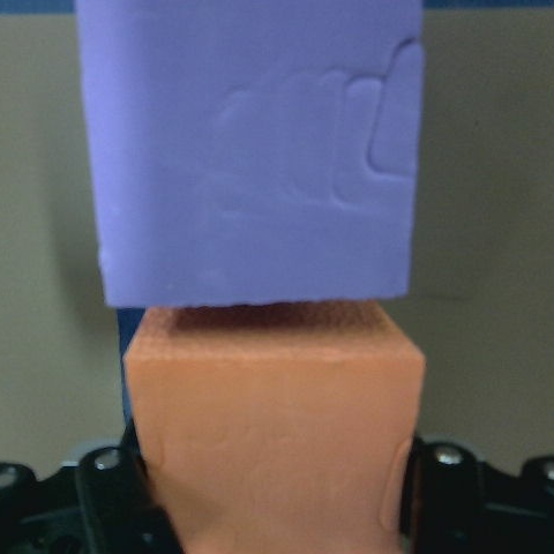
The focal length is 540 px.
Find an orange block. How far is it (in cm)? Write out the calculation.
Position in the image: (272, 427)
Opposite edges: (136, 428), (414, 428)
Size in the image = 414 − 136 = 278 px
Actual size ≈ 5.5 cm
Depth = focal length × actual size / size in the image = 540 × 5.5 / 278 = 10.7 cm
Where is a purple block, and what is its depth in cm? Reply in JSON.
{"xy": [255, 162], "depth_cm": 9.6}
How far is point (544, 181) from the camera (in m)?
0.155
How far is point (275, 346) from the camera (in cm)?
10.8
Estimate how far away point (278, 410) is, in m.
0.107
